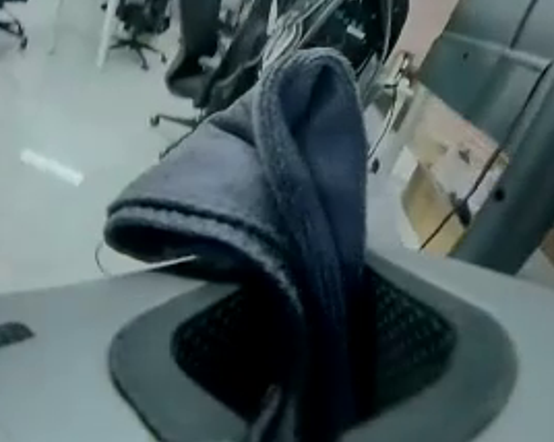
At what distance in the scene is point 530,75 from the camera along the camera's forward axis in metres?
0.264

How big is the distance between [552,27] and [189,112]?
2.171 m

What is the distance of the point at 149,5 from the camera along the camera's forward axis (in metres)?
2.056

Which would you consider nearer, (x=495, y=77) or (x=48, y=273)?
(x=495, y=77)

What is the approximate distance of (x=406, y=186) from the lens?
3.266 ft

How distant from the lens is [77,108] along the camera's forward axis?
5.591 ft

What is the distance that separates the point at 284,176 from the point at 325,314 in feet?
0.132

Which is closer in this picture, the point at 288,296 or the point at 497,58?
the point at 288,296

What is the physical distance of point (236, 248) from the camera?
84mm

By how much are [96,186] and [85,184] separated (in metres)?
0.049

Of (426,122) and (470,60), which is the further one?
(426,122)

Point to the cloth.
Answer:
[290,172]

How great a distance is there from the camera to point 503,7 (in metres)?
0.328

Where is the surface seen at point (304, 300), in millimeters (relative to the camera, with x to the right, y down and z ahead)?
(7, 22, 91)

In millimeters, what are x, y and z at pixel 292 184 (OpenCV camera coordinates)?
(4, -10, 87)

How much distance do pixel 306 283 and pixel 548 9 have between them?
44.7 cm

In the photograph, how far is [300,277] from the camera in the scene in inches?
3.54

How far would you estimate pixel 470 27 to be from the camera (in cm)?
41.3
